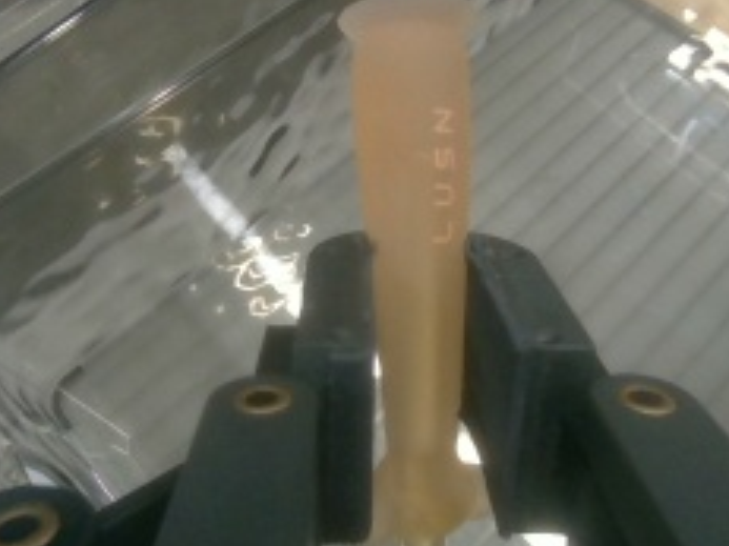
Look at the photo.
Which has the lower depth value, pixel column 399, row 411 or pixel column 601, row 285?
pixel column 399, row 411
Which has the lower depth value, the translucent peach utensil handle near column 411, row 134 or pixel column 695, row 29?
the translucent peach utensil handle near column 411, row 134
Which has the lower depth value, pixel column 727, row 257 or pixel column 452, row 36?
pixel column 452, row 36
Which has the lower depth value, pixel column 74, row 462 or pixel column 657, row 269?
pixel column 74, row 462
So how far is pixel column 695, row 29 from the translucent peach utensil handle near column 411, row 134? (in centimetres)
21.7cm
